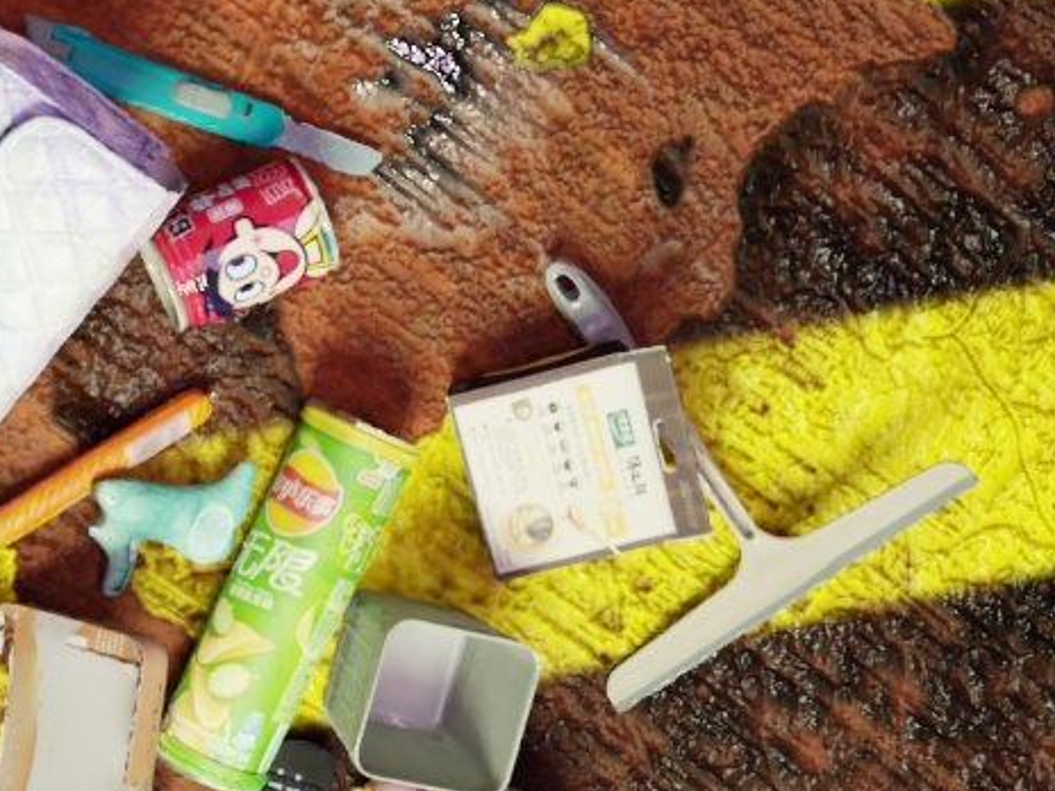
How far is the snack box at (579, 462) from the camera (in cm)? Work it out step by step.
Opposite edges: (468, 480), (694, 432)
Physical size ≈ 13.0 cm
Size in the image = √((694 - 468)² + (480 - 432)²) = 231 px
Focal length ≈ 2090 px
Depth = focal length · physical size / size in the image = 2090 · 13.0 / 231 = 117.6 cm
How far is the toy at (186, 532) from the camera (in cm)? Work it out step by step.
Opposite edges: (89, 530), (252, 509)
Physical size ≈ 9.1 cm
Size in the image = √((252 - 89)² + (530 - 509)²) = 164 px
Depth = focal length · physical size / size in the image = 2090 · 9.1 / 164 = 116.0 cm
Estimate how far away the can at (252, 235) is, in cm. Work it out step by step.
Opposite edges: (152, 282), (324, 204)
Physical size ≈ 10.1 cm
Size in the image = √((324 - 152)² + (282 - 204)²) = 189 px
Depth = focal length · physical size / size in the image = 2090 · 10.1 / 189 = 111.7 cm
